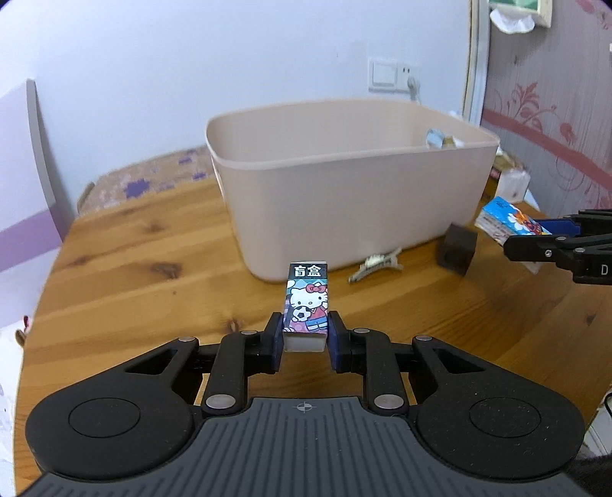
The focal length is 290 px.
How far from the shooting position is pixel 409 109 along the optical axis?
1.206 ft

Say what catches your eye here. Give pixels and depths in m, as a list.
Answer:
- dark cube (457, 249): 0.244 m
- small Hello Kitty blind box (307, 302): 0.140 m
- wall socket (390, 75): 0.629 m
- beige plastic bin (344, 191): 0.197 m
- patterned cloth (153, 180): 0.455 m
- hair clip (377, 264): 0.250 m

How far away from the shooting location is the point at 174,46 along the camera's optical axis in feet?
1.399

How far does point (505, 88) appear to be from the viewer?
1.978 feet

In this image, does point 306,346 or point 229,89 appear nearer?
point 306,346

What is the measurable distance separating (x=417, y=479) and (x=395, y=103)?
43.9 cm

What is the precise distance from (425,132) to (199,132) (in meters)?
0.466

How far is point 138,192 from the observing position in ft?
1.392

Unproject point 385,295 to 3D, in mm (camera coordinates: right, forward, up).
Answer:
(71, 243, -40)

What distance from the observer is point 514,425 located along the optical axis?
0.041m

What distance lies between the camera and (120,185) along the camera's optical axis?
0.453 meters

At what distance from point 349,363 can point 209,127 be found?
0.281 metres

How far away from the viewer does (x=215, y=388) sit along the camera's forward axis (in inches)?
2.60

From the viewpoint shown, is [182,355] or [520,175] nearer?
[182,355]

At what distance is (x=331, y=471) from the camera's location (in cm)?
4.0

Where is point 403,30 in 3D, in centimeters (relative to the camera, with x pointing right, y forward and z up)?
(26.2, 55.5, 58.2)

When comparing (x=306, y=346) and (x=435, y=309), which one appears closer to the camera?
(x=306, y=346)

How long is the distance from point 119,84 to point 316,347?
2.046 feet
